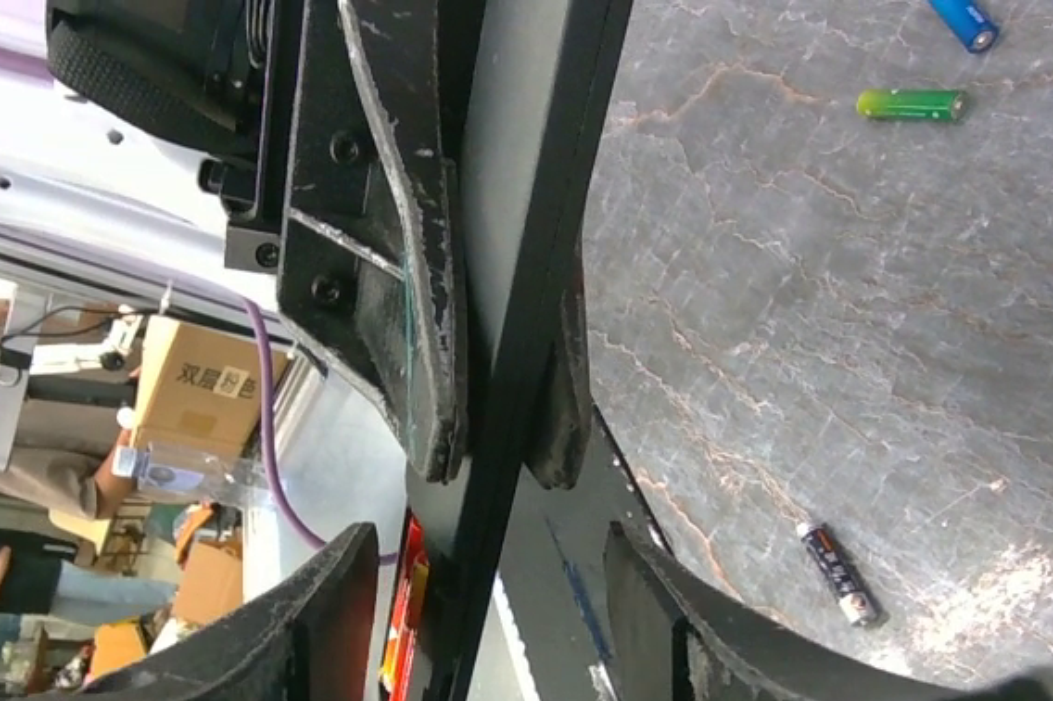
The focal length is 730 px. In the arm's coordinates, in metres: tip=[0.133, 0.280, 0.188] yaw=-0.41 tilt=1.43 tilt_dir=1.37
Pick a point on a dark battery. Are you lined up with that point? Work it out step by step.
Dark battery: pixel (859, 607)
Going straight down, the gripper lands at: (488, 535)
Error right in the image ≈ -0.017 m, after correcting for the viewing angle (in raw pixels, the point is right of the landing spot)
Error up in the image ≈ 0.008 m, after correcting for the viewing angle (in raw pixels, the point is below the landing spot)
Image right, in the arm's axes = (cos(yaw), sin(yaw)) = (cos(-0.41), sin(-0.41)) = (0.917, -0.399)
Image up, in the arm's axes = (-sin(yaw), cos(yaw)) = (0.399, 0.917)
Move = error right × image right + error up × image up = -0.017 × (0.917, -0.399) + 0.008 × (0.399, 0.917) = (-0.012, 0.014) m
Goal = tip + move = (0.133, 0.280) + (-0.012, 0.014) = (0.121, 0.294) m
Length of the move = √((-0.012)² + 0.014²) = 0.018 m
Lined up (within 0.02 m)? 0.018 < 0.02, so yes
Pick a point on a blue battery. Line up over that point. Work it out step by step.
Blue battery: pixel (977, 32)
Going straight down, the gripper lands at: (488, 535)
Error right in the image ≈ 0.079 m
Error up in the image ≈ 0.201 m
Image right, in the arm's axes = (cos(yaw), sin(yaw)) = (cos(-0.41), sin(-0.41)) = (0.917, -0.399)
Image up, in the arm's axes = (-sin(yaw), cos(yaw)) = (0.399, 0.917)
Move = error right × image right + error up × image up = 0.079 × (0.917, -0.399) + 0.201 × (0.399, 0.917) = (0.153, 0.153) m
Goal = tip + move = (0.133, 0.280) + (0.153, 0.153) = (0.286, 0.433) m
Length of the move = √(0.153² + 0.153²) = 0.216 m
Lined up before the move (within 0.02 m)? 0.216 ≥ 0.02, so no
